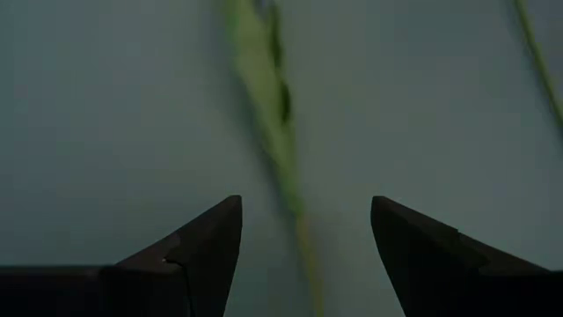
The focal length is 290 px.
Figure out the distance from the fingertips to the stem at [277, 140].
About 4.0cm

